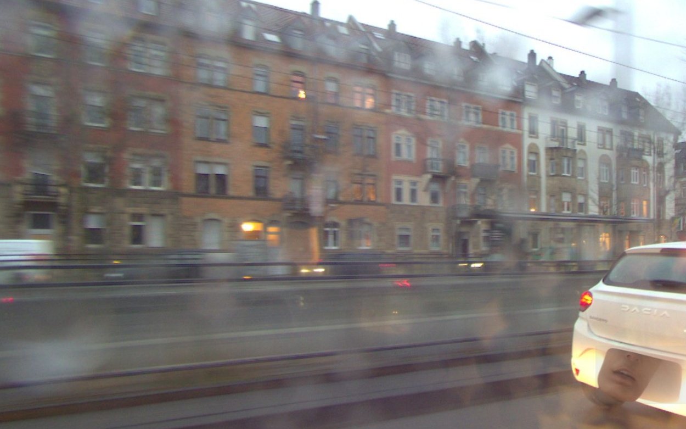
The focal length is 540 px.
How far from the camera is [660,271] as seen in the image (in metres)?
3.35

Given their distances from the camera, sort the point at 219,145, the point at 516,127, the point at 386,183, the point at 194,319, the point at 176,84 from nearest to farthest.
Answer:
the point at 194,319 < the point at 176,84 < the point at 219,145 < the point at 386,183 < the point at 516,127

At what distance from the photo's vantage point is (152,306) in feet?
15.2

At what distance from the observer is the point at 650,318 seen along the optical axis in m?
3.19

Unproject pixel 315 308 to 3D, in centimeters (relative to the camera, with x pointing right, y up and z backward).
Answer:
(-24, -86, -515)

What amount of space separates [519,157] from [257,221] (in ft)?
81.6

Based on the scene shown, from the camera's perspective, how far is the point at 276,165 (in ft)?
128

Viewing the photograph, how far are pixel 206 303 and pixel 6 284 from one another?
40.5 ft

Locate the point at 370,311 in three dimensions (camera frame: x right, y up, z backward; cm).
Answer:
(27, -91, -523)

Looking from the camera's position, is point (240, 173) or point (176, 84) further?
point (240, 173)

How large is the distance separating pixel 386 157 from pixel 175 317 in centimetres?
3878

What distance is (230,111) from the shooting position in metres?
37.9

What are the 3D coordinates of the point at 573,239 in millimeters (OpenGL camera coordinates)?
(10733, -1118, -24167)

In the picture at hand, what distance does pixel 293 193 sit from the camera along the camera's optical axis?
38491 mm

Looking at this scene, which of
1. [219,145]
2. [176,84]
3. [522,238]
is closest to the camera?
[176,84]

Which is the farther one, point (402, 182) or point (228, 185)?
point (402, 182)

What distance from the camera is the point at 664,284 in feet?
10.4

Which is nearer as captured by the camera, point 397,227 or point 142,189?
point 142,189

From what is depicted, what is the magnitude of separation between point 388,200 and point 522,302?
37058 millimetres

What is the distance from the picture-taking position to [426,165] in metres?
44.8

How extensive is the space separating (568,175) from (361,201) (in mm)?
22967

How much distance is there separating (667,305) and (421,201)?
4165cm

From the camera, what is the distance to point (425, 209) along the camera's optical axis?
4469cm
